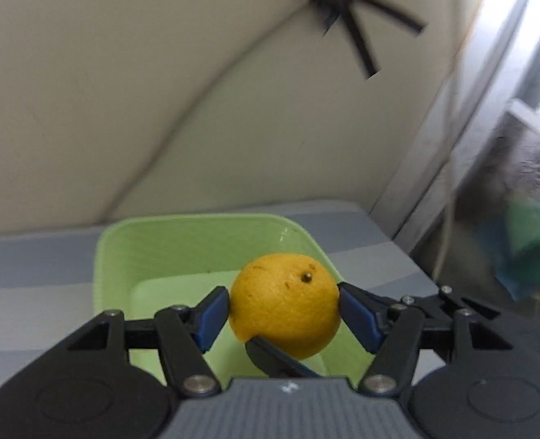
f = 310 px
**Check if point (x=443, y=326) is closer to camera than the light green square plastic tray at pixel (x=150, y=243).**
yes

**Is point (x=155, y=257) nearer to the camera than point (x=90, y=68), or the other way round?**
point (x=90, y=68)

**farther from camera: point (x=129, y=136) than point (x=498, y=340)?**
yes

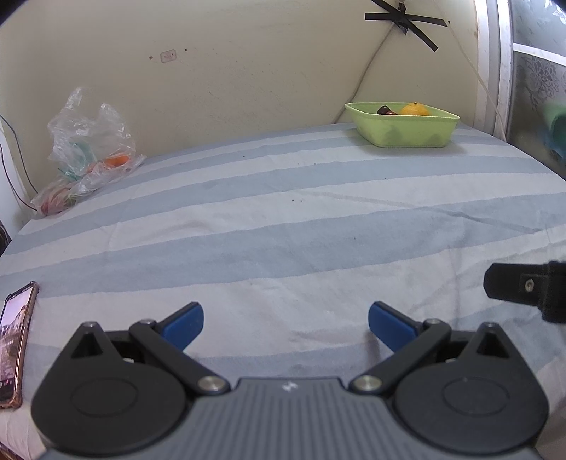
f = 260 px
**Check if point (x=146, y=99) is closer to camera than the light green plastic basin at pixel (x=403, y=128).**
no

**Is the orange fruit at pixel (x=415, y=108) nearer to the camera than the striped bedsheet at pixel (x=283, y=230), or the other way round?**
striped bedsheet

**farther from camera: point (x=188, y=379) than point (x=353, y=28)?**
no

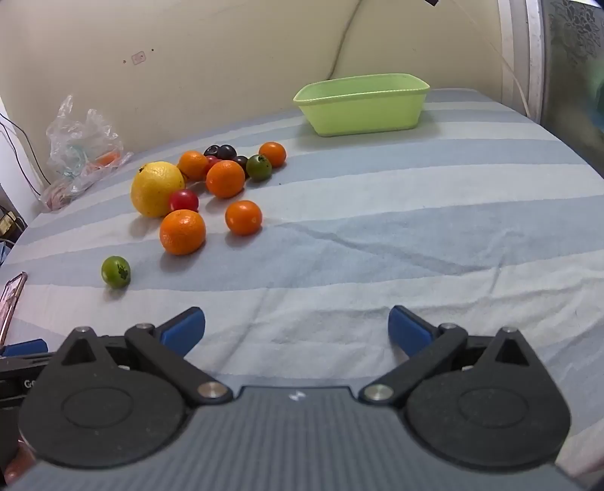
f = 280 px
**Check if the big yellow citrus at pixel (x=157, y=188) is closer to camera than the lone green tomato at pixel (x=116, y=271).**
no

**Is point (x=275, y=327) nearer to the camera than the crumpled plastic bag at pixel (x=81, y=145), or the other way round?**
point (x=275, y=327)

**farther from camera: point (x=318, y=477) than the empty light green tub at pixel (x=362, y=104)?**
no

